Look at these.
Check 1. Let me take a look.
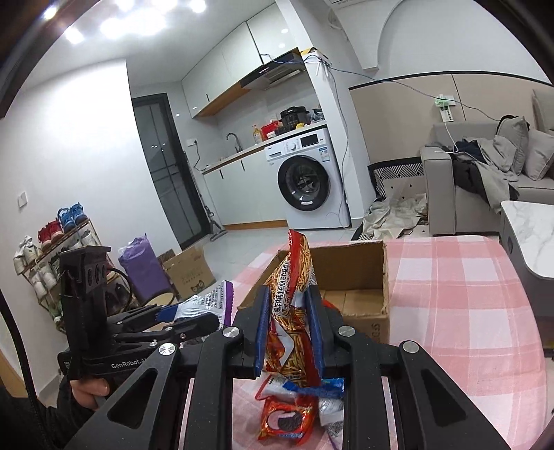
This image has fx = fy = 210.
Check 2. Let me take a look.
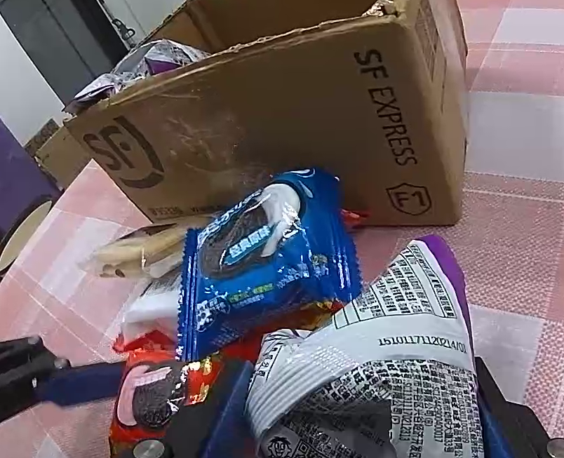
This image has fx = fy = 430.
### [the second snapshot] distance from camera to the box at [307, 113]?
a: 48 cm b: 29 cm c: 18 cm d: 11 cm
c

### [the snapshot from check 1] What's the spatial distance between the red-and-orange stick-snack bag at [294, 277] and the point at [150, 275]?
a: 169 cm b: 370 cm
a

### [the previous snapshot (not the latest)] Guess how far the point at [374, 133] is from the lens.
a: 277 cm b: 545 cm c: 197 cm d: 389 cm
c

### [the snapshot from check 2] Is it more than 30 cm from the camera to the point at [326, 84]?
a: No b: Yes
a

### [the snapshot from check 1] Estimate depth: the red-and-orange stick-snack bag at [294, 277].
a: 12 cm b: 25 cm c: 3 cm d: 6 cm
a

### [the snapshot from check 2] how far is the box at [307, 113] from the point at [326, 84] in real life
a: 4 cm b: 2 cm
b

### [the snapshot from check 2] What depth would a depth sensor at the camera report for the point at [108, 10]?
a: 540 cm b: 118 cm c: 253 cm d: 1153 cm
c

